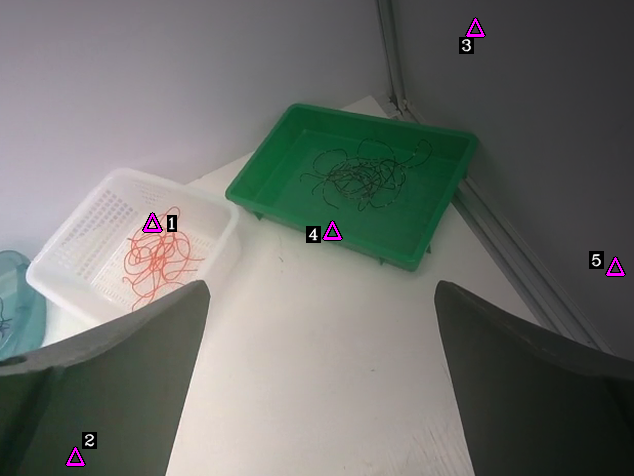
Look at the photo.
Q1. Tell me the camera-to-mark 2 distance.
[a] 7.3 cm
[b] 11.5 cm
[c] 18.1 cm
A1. a

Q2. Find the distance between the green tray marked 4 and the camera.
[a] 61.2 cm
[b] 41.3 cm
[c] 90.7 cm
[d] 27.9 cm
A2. a

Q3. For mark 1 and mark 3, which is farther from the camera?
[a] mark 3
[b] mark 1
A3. b

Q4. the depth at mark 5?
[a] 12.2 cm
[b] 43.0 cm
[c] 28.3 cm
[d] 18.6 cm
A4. b

